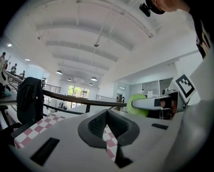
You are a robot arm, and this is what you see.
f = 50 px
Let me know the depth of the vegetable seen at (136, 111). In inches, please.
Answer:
4.5 in
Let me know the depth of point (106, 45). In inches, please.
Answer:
97.1 in
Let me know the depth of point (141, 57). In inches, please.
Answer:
64.2 in
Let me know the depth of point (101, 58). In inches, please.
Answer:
138.4 in
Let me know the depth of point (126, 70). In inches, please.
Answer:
96.0 in
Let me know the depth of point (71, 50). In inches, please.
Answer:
107.2 in
